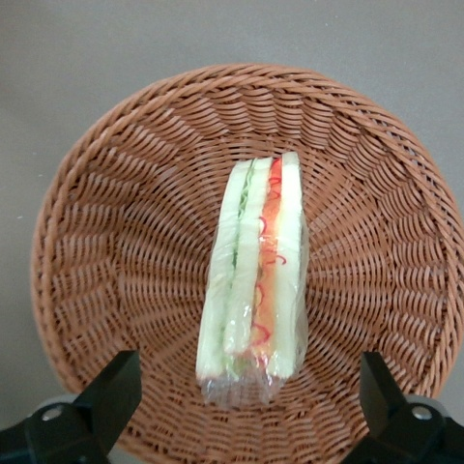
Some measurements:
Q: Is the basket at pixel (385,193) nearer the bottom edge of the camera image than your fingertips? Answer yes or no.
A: no
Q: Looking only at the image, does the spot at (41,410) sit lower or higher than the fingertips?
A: lower
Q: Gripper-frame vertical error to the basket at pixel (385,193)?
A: 0.065 m up
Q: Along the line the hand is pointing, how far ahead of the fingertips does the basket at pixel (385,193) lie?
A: around 0.116 m
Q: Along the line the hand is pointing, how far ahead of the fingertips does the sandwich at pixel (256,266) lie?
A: around 0.041 m
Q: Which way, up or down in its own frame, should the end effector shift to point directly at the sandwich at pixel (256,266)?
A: up
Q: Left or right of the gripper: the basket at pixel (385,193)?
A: right
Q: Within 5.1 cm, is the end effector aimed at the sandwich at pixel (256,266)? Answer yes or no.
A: yes
